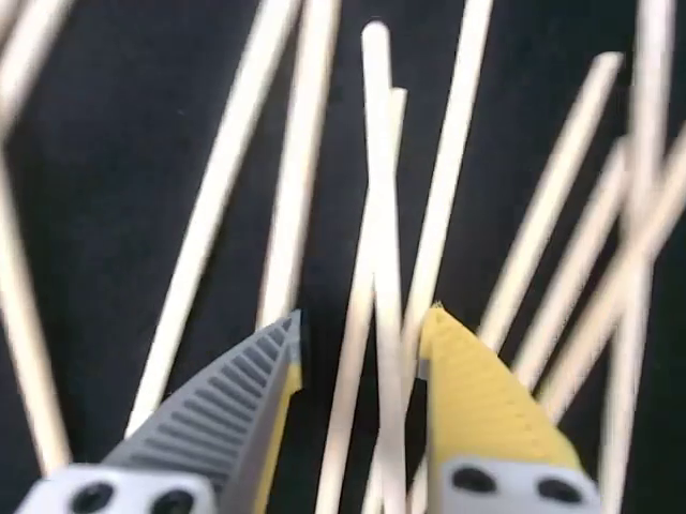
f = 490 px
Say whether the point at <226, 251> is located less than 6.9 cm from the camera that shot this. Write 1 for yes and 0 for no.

0

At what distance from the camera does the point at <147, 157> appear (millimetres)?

113

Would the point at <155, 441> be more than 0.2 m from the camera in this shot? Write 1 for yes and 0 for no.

0

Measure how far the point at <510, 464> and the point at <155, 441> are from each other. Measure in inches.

2.4

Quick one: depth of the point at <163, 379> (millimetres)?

122

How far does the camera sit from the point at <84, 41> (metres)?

0.108

